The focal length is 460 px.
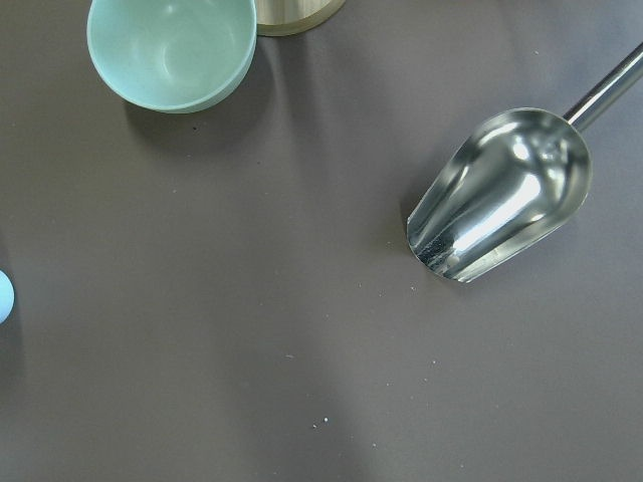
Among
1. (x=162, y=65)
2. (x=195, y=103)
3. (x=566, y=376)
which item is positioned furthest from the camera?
(x=162, y=65)

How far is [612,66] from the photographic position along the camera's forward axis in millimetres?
386

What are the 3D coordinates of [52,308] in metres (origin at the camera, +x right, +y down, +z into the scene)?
(-0.240, 0.062, 0.412)

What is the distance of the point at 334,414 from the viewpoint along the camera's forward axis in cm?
38.9

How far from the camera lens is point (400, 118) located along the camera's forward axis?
15.63 inches

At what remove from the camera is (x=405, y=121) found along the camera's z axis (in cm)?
39.7

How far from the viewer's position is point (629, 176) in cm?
38.1

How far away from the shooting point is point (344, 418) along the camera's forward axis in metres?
0.388

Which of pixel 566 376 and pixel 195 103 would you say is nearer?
pixel 195 103

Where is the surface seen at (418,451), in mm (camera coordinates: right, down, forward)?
(79, 175, 383)

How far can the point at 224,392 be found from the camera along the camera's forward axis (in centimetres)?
39.7

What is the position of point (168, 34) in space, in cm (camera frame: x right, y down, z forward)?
(-13.5, -17.9, 40.4)

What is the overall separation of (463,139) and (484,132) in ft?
0.121

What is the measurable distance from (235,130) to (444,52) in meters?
0.192

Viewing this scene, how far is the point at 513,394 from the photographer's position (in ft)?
1.244

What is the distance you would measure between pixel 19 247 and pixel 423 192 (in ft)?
1.186

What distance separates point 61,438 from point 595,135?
524 millimetres

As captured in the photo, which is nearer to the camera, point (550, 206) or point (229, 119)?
point (550, 206)

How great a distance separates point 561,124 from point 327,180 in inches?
7.26

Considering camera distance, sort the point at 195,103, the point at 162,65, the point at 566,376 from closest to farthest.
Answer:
the point at 195,103
the point at 566,376
the point at 162,65

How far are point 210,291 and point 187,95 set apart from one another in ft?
0.556

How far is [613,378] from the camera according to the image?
1.228 ft

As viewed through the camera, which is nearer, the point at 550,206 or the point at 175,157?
the point at 550,206
